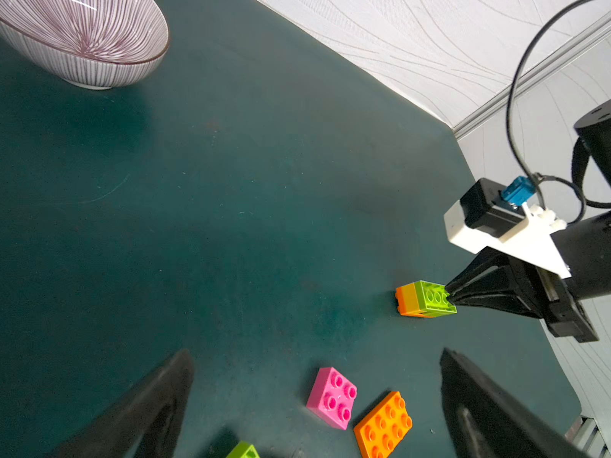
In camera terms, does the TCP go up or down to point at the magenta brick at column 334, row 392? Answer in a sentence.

In the wrist camera image, pointing straight at the magenta brick at column 334, row 392 requires the gripper to move down.

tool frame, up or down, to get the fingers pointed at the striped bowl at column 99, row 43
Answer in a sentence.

In the tool frame, the vertical direction toward the striped bowl at column 99, row 43 is up.

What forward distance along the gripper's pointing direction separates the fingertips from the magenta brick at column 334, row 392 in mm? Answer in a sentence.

In the pointing direction, the distance still to close between the jaws and the magenta brick at column 334, row 392 is 67 millimeters.

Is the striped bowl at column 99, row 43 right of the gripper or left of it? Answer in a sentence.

From the hand's current position, the striped bowl is to the left.

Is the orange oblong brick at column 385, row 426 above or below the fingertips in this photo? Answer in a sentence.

In the photo, the orange oblong brick at column 385, row 426 is below the fingertips.

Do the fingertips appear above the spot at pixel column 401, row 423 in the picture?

Yes.

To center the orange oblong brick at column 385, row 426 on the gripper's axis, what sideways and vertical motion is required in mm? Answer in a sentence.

Aligning the claw with the orange oblong brick at column 385, row 426 in the gripper's own frame takes 60 millimeters to the right and 170 millimeters down.

